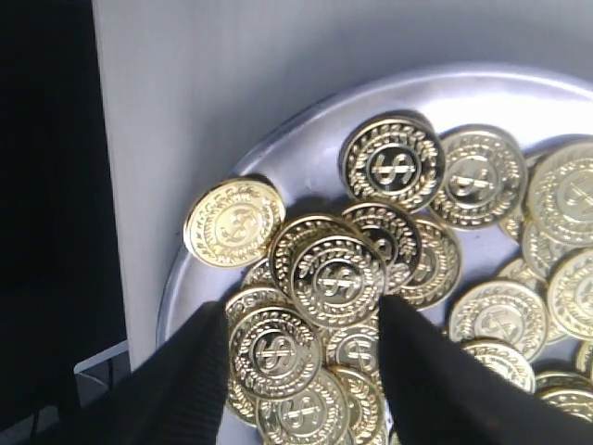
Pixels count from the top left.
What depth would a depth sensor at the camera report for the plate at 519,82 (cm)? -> 13.9 cm
